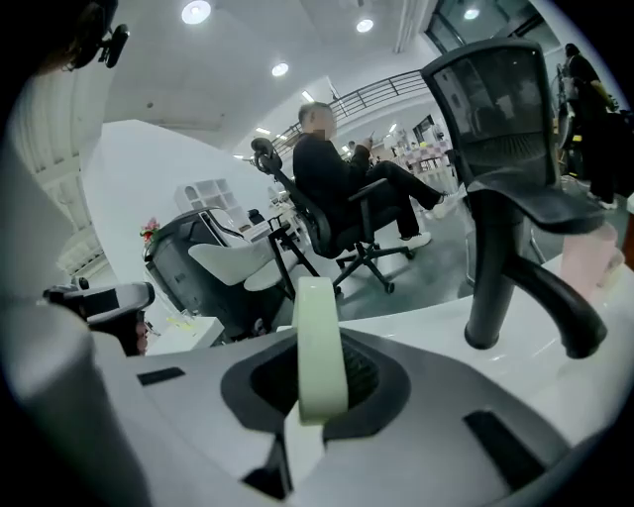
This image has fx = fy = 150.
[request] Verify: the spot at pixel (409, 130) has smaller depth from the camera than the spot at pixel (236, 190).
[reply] no
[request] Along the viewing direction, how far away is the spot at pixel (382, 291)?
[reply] 906 millimetres
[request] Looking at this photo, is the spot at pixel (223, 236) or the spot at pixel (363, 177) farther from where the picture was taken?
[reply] the spot at pixel (223, 236)
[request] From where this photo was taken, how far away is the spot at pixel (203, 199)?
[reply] 1958 millimetres
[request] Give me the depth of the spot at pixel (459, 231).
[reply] 974 millimetres
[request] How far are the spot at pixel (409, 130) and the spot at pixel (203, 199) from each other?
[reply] 6759 millimetres
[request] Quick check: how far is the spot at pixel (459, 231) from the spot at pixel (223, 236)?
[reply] 1898 millimetres
